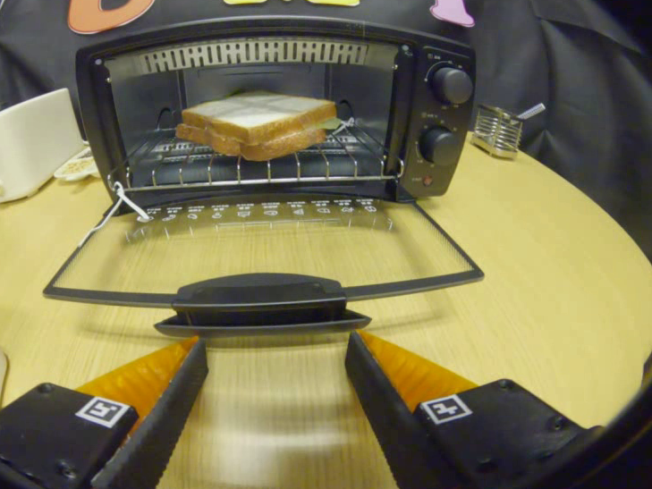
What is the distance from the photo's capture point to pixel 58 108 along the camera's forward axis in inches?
10.61

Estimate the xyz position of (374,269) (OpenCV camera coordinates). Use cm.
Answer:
(4.0, 2.4, 23.6)

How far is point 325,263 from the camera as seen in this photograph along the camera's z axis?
239mm

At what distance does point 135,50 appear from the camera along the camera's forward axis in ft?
0.439

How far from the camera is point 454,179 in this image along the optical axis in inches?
15.20

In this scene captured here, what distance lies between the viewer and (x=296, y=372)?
5.88 inches

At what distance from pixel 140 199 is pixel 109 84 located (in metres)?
0.135

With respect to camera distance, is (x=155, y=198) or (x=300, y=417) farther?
(x=155, y=198)

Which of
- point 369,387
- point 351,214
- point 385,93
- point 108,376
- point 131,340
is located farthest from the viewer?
point 351,214

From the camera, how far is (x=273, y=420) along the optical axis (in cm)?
12.2

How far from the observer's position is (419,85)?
19.4cm

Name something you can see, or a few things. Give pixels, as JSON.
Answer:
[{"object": "sandwich", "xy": [258, 125]}]

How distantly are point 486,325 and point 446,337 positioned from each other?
3.9 centimetres

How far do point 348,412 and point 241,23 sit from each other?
0.954 feet

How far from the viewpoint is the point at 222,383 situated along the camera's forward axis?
13.7 centimetres

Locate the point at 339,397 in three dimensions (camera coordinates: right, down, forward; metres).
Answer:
(0.011, 0.097, 0.138)

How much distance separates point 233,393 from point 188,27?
0.912ft

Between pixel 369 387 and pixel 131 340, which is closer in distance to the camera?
pixel 369 387
